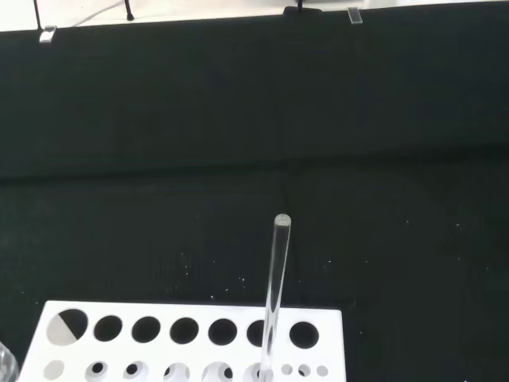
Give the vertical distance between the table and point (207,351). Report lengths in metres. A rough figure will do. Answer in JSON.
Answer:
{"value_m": 0.09}
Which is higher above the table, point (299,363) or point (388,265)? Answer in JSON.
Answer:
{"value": "point (299,363)"}
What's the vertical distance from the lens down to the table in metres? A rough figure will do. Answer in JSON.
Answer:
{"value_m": 0.43}
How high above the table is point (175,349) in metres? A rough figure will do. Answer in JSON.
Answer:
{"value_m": 0.09}
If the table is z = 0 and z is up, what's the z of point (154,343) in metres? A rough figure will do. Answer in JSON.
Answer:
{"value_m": 0.09}
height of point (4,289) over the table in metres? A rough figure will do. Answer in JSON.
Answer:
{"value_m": 0.00}
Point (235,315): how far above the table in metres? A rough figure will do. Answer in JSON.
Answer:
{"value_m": 0.09}
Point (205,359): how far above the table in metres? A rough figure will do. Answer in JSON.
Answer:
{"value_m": 0.09}
